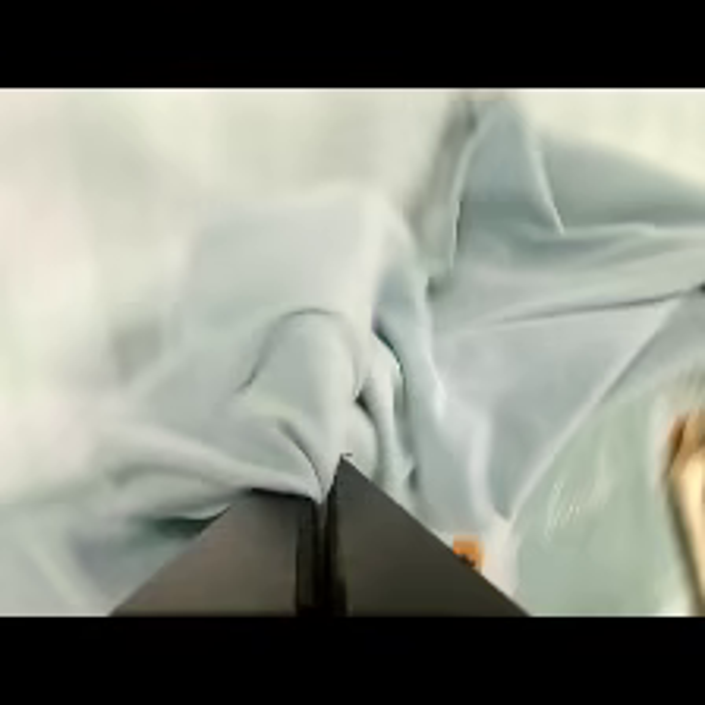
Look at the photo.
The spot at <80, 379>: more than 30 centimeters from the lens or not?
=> Yes.
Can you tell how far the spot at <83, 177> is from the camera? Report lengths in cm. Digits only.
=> 35.6
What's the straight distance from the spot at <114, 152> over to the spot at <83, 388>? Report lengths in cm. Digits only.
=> 11.5
